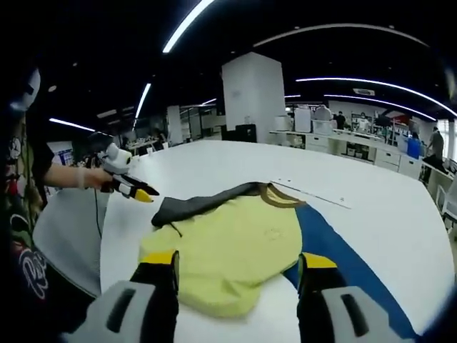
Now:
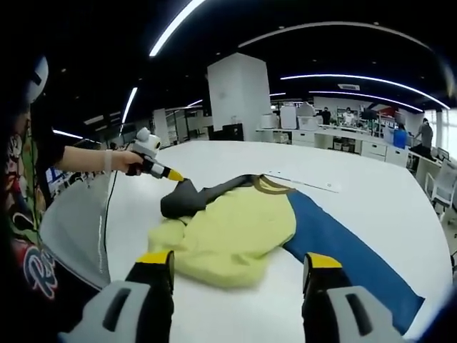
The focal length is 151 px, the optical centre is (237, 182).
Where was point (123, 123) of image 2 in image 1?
[136, 118]
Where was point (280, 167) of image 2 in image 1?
[291, 175]
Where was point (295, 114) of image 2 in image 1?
[309, 117]
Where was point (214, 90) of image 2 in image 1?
[228, 89]
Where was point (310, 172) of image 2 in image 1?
[322, 182]
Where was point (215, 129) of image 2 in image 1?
[228, 129]
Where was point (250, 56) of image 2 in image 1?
[266, 56]
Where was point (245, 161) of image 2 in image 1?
[255, 165]
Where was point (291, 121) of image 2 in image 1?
[305, 124]
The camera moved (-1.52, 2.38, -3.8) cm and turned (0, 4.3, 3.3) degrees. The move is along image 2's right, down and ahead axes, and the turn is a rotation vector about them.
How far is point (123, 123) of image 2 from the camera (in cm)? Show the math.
Match in image 1: (136, 118)
Lens distortion: too large to triangulate
Depth by eye ≈ 440.8 cm
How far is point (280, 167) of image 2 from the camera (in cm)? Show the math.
Match in image 1: (291, 175)
Lens distortion: small
Corrected for the turn = (291, 175) rotated by (0, -4.3, -3.3) degrees = (278, 172)
Parallax in y = 172 − 167 = 5 px, too small to triangulate
Depth by eye ≈ 61.6 cm
